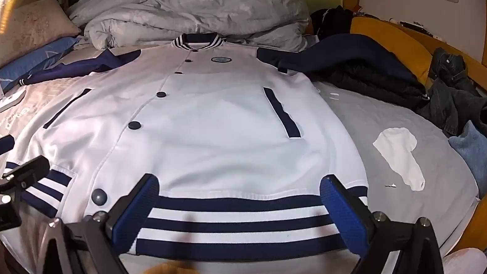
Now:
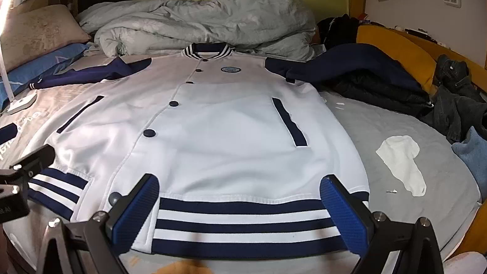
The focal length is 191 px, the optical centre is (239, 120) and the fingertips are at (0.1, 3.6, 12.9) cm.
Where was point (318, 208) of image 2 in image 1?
[314, 204]
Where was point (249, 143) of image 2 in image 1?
[239, 134]
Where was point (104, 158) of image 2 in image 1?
[88, 153]
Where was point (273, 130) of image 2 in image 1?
[265, 121]
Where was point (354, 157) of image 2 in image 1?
[351, 149]
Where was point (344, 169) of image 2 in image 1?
[341, 162]
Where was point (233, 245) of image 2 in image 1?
[224, 246]
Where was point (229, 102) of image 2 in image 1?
[219, 92]
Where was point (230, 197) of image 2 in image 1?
[219, 193]
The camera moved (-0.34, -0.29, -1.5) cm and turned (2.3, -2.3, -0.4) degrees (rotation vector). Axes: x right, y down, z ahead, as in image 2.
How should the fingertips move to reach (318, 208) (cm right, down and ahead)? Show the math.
Same point in image 1: (314, 204)
Lens distortion: too large to triangulate
Depth by eye: about 16.4 cm
Right of the camera: about 7.8 cm
Down from the camera: about 8.8 cm
Offset = (right, down, depth) - fingertips = (7.8, 8.8, 16.4) - (0.1, 3.6, 12.9) = (7.7, 5.2, 3.5) cm
Between the fingers? no
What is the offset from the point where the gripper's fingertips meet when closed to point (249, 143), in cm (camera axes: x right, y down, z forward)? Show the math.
Same point in image 1: (239, 134)
Lens distortion: small
Without the rotation = (239, 134) rotated by (-2.3, 2.3, 0.4) degrees = (247, 142)
Parallax in x = 247 - 249 = -2 px, too small to triangulate
Depth by eye: about 24.6 cm
Right of the camera = (x - centre x) * depth / focal length = (249 - 239) * 24.6 / 191 = 1.3 cm
Down from the camera = (y - centre y) * depth / focal length = (143 - 120) * 24.6 / 191 = 3.0 cm
Offset = (right, down, depth) - fingertips = (1.3, 3.0, 24.6) - (0.1, 3.6, 12.9) = (1.2, -0.6, 11.7) cm
Between the fingers? no
